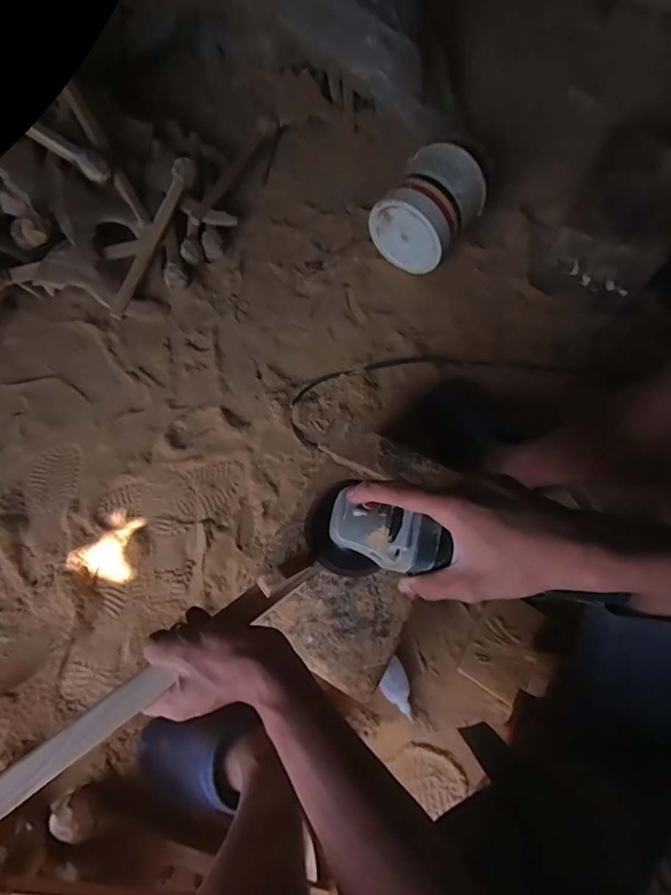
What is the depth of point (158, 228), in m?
0.950
